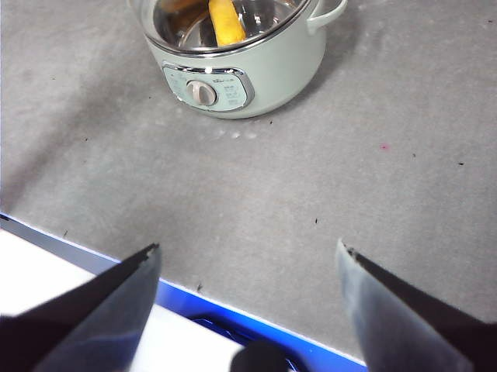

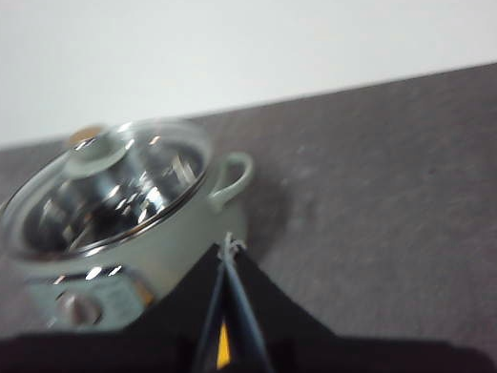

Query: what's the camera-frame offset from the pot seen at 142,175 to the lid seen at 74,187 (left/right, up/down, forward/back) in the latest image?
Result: 7.9 cm to the left, then 1.5 cm down, then 1.4 cm back.
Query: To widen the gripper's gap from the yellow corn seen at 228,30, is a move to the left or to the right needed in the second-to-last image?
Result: Right.
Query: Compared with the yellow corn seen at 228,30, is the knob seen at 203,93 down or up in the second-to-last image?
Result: Down.
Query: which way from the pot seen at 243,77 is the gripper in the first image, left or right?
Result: Right.
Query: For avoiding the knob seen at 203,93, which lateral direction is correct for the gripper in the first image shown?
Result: Right.
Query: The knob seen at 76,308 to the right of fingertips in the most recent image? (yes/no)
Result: No.
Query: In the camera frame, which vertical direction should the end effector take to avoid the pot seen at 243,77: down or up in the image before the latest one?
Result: Down.
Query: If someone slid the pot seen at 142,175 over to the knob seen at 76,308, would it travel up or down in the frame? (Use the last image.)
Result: Down.
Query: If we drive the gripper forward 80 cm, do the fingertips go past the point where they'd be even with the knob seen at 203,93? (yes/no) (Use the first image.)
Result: Yes.
